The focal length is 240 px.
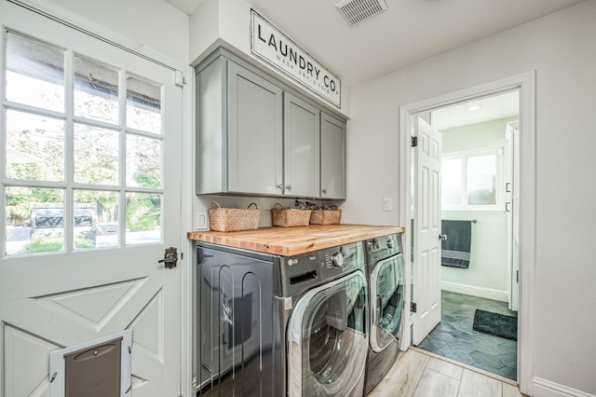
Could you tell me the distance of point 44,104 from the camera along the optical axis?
111 cm

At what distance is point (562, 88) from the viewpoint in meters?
1.53

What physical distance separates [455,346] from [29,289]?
2.91 meters

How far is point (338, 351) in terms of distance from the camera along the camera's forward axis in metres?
1.34

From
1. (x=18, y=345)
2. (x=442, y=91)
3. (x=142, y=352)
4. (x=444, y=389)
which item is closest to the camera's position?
(x=18, y=345)

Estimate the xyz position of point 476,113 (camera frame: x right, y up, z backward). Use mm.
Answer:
(2334, 1115, -3184)

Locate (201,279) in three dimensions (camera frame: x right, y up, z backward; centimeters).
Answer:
(-61, -51, -153)

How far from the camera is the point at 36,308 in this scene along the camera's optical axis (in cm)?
108

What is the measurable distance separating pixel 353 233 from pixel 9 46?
190cm

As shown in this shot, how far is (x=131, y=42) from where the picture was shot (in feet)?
4.46

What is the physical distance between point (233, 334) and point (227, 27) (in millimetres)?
1677

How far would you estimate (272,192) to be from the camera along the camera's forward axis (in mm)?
1727

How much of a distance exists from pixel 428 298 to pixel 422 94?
188 centimetres

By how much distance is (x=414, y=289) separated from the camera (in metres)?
2.13

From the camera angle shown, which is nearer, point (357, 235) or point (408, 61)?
point (357, 235)

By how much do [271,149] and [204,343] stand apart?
1.32 meters

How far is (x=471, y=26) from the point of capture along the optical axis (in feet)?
5.49

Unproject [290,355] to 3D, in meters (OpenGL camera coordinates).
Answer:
(-0.03, -0.65, -1.01)

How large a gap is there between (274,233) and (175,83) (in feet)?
3.75

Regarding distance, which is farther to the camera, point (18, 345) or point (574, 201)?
point (574, 201)

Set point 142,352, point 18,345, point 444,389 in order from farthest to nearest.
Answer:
point 444,389 > point 142,352 > point 18,345

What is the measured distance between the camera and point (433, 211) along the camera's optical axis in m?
2.41

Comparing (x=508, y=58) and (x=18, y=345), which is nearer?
(x=18, y=345)
